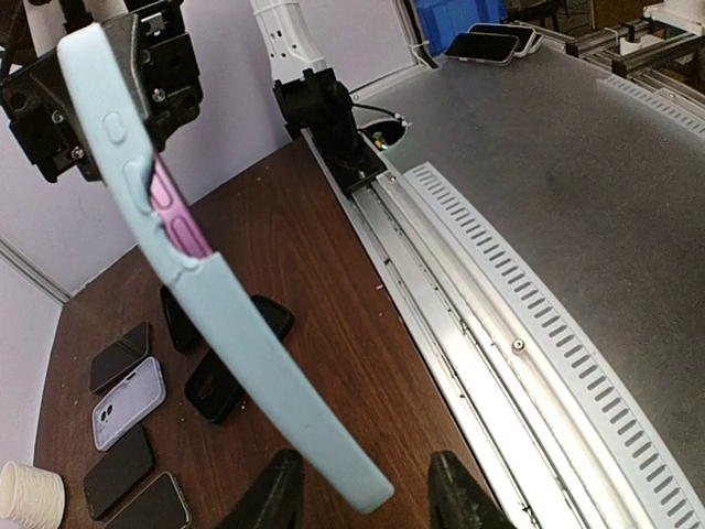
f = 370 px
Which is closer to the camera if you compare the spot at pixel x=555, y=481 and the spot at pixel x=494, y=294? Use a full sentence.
In the comparison between the spot at pixel x=555, y=481 and the spot at pixel x=494, y=294, the closer to the camera is the spot at pixel x=555, y=481.

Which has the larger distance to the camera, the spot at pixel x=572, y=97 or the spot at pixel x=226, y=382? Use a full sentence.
Of the two, the spot at pixel x=572, y=97 and the spot at pixel x=226, y=382, the farther is the spot at pixel x=572, y=97.

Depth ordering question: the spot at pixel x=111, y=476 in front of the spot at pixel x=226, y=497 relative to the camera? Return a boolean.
false

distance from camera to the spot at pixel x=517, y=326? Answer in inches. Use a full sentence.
In camera coordinates, the spot at pixel x=517, y=326 has a depth of 11.7 in.

